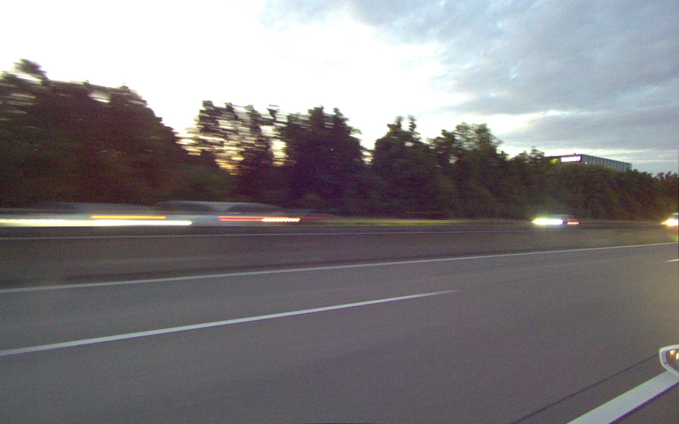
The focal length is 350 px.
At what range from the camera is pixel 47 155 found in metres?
25.6

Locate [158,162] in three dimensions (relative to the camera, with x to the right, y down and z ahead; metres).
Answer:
(-19.68, -5.38, 37.35)

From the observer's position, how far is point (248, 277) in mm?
7764

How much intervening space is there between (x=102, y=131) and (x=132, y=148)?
2481mm

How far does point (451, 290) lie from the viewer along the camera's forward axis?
22.3ft

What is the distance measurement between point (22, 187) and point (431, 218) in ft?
139

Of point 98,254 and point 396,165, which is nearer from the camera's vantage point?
point 98,254

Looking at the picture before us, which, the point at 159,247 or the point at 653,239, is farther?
the point at 653,239

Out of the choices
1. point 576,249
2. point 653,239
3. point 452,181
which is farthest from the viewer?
point 452,181

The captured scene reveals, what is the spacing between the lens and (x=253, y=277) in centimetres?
771

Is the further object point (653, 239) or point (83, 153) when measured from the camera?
point (83, 153)

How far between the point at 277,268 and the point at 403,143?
39742 mm

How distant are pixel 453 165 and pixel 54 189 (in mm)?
54171

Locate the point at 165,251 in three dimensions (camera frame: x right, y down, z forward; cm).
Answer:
(-409, 83, 805)

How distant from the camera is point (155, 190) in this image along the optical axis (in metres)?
32.5

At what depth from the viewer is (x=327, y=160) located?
42.7 meters

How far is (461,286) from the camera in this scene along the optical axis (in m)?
7.20

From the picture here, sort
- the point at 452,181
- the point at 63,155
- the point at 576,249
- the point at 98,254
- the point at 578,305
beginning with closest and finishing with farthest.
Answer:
the point at 578,305 → the point at 98,254 → the point at 576,249 → the point at 63,155 → the point at 452,181

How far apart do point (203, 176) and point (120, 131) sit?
7.28 m

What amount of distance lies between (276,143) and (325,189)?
8.23 m

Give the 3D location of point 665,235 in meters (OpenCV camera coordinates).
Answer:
(22.17, 1.38, 23.88)

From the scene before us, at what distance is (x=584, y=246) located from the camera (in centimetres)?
1719

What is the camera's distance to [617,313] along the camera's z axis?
17.8ft
